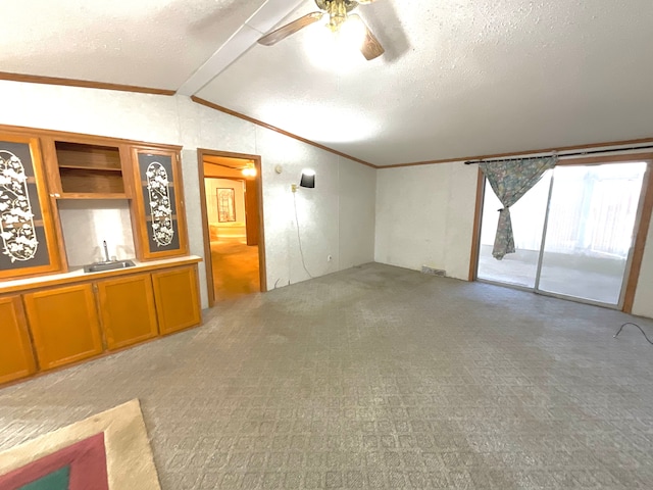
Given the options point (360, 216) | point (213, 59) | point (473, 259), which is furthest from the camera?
point (360, 216)

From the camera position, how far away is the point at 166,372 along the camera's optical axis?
2.12 metres

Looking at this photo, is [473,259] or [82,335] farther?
[473,259]

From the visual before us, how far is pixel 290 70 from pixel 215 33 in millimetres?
644

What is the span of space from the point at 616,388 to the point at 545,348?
53cm

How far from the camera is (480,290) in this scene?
4.04 meters

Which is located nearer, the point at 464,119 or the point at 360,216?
the point at 464,119

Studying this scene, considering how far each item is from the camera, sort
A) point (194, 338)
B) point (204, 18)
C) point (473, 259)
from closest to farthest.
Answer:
point (204, 18)
point (194, 338)
point (473, 259)

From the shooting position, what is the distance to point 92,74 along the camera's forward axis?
2166 mm

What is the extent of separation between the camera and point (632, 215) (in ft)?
10.6

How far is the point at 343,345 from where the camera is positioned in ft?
8.25

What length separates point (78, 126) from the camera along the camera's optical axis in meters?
2.28

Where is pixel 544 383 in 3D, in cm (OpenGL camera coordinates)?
(168, -107, -199)

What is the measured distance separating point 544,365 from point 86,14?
13.5 ft

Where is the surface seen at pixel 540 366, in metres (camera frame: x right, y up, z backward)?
(1.81, -1.03, -2.19)

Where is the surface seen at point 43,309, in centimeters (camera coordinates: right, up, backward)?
(-220, -50, -201)

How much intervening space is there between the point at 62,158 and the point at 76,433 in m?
2.24

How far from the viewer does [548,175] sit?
367 cm

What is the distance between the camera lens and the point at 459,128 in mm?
3186

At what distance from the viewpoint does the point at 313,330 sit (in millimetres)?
2816

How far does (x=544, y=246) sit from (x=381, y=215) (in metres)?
2.83

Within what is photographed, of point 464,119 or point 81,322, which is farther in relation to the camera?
point 464,119

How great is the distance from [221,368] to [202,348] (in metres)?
0.42
